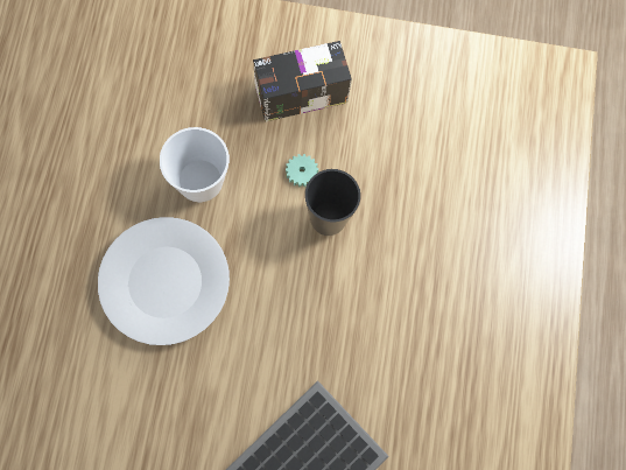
(1) the depth at the gear @ (301, 165)? I need it in metres. Answer in JSON.
Solution: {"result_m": 1.129}
(2) Depth reading at the cup @ (195, 163)? I need it in metres. Answer in JSON.
Solution: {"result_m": 1.130}
(3) What depth would a depth sensor at the camera report for the point at (174, 236)? I need it in metres. Answer in JSON.
Solution: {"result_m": 1.094}
(4) Give me the range from the camera to the plate @ (163, 281). I need it in metres. Answer in JSON.
Solution: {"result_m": 1.084}
(5) What is the depth value of the point at (344, 184)? I need it in metres. Answer in JSON.
Solution: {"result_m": 1.056}
